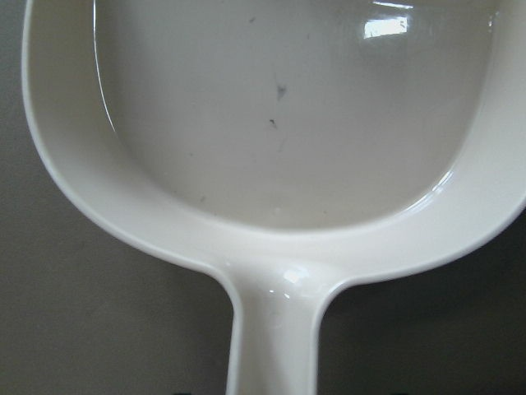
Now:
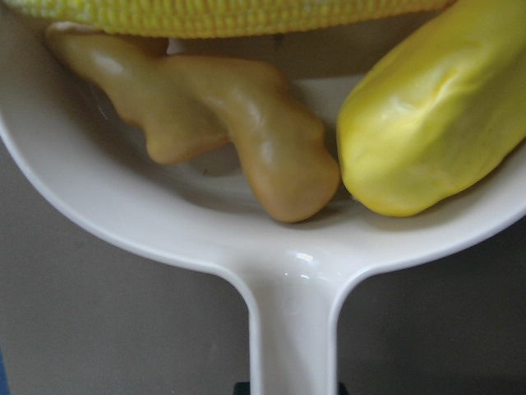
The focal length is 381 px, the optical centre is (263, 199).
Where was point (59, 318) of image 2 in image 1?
[42, 333]
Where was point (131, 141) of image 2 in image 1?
[154, 134]
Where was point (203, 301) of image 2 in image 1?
[212, 308]
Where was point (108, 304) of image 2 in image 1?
[103, 314]
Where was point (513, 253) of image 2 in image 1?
[513, 252]
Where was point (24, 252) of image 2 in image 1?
[15, 253]
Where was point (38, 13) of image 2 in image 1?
out of view
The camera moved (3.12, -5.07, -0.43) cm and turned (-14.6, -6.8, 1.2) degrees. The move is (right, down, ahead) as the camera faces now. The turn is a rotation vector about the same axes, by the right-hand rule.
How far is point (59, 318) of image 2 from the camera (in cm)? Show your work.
Same point in image 1: (42, 333)
Lens distortion: small
With the camera's turn undone = (42, 333) rotated by (14.6, 6.8, -1.2) degrees = (110, 230)
Shift in y = 230 - 318 = -88 px
Pixels from centre = 230 - 199 = 31 px
Depth = (focal length * move down - pixels from centre * move ahead) / shift = (381 * (-5.07) - 31 * (-0.43)) / (-88) = (-1931.67 - (-13.33)) / (-88) = -1918.34 / (-88) = 21.8 cm
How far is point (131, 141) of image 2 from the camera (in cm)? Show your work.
Same point in image 1: (154, 134)
Lens distortion: small
With the camera's turn undone = (154, 134) rotated by (14.6, 6.8, -1.2) degrees = (193, 33)
Shift in y = 33 - 141 = -108 px
Pixels from centre = 33 - 199 = -166 px
Depth = (focal length * move down - pixels from centre * move ahead) / shift = (381 * (-5.07) - (-166) * (-0.43)) / (-108) = (-1931.67 - 71.38) / (-108) = -2003.05 / (-108) = 18.5 cm
